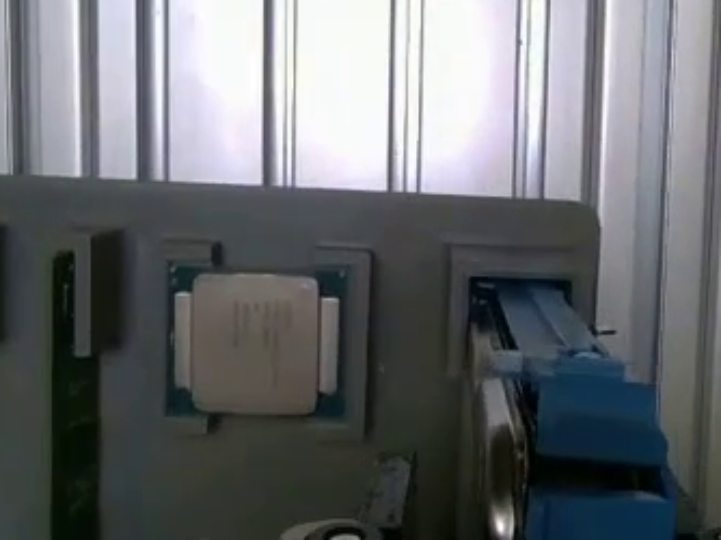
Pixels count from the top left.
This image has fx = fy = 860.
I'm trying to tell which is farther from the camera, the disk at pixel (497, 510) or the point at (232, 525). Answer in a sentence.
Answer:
Checking the disk at pixel (497, 510) against the point at (232, 525), the farther from the camera turns out to be the point at (232, 525).
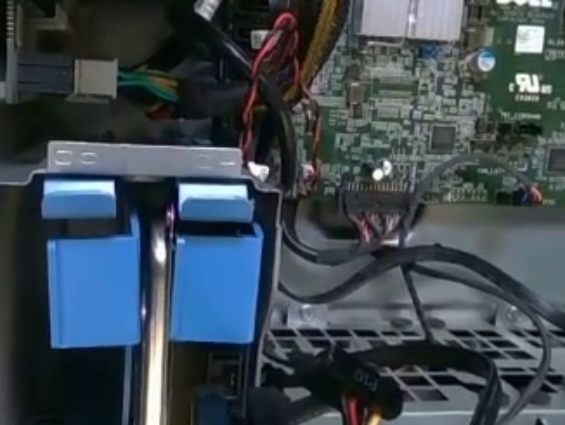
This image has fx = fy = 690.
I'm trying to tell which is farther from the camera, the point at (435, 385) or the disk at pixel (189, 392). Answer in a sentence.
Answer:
Checking the point at (435, 385) against the disk at pixel (189, 392), the farther from the camera turns out to be the point at (435, 385).
